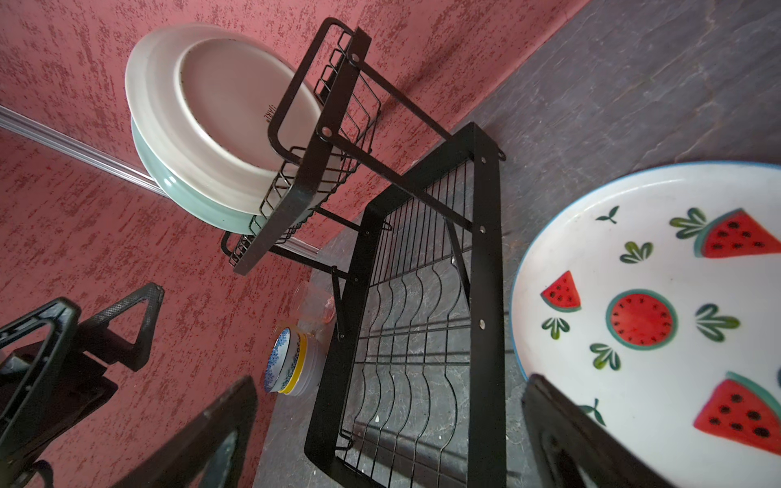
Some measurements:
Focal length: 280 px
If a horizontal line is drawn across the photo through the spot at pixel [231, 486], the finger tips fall above it.
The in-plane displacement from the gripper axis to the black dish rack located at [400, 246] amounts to 3.1 cm to the right and 14.7 cm down.
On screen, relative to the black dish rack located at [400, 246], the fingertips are lower.
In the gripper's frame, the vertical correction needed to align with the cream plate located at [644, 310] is 4.7 cm down.
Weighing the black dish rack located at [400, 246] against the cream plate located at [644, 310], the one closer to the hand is the cream plate.
